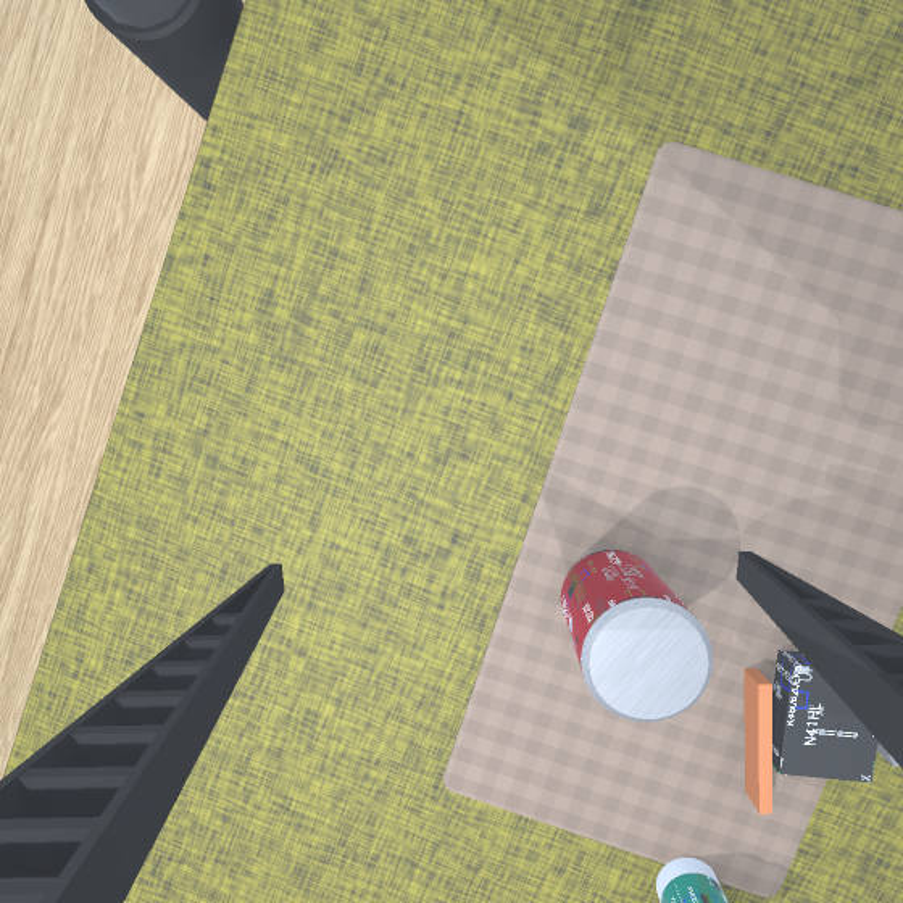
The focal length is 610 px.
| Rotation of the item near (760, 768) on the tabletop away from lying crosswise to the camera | 87 degrees |
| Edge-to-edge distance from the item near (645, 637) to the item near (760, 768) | 0.08 meters |
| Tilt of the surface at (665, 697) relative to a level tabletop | 0 degrees |
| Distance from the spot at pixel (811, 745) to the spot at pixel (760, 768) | 0.04 meters |
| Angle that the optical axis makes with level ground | 83 degrees |
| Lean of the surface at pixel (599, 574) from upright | 0 degrees |
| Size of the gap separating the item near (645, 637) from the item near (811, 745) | 0.09 meters |
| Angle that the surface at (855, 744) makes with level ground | 0 degrees |
